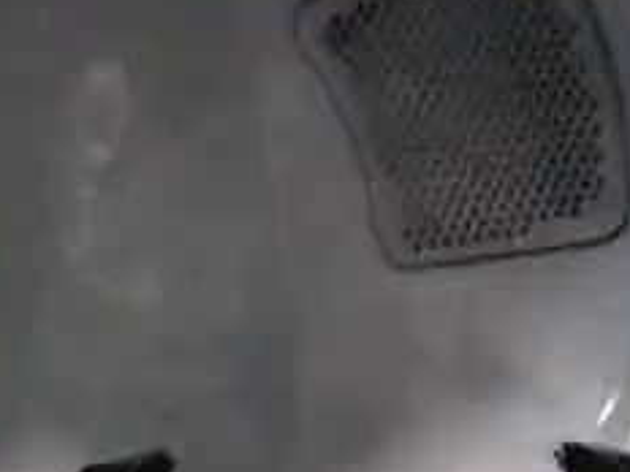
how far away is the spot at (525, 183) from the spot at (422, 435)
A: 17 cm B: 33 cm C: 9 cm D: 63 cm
A

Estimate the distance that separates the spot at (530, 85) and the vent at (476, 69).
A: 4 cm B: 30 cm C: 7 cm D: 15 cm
A

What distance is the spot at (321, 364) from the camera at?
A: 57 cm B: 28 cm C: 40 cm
A

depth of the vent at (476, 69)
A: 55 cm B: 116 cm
A

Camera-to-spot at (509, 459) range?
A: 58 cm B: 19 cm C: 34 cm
A

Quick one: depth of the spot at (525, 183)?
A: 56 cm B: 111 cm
A

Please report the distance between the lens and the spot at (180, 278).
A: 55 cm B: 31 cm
A

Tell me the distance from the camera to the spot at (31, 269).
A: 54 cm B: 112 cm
A

